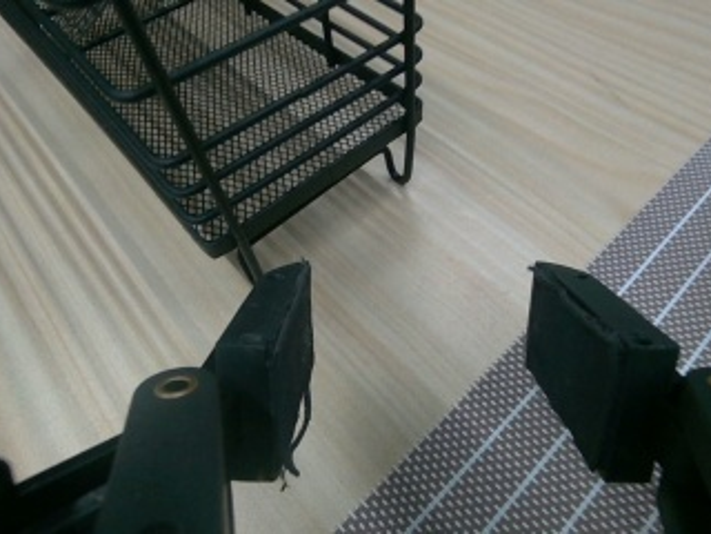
Tell me how far into the scene the spot at [536, 196] sits, measured from the camera. (in millimeters) Number only.
167

Which is the more faraway one, the spot at [194, 263] or the spot at [92, 414]?
spot at [194, 263]

How much distance separates the camera from the spot at [561, 23] (millimeters)? Number only.
221

Check which of the spot at [423, 386] and the spot at [349, 252] is farther from the camera.
spot at [349, 252]

Determine the distance from the spot at [536, 196] to the spot at [81, 261]. (in millimeters) Number only.
159

How far does the camera sit from the spot at [81, 261] (millimeters)? Number only.
169

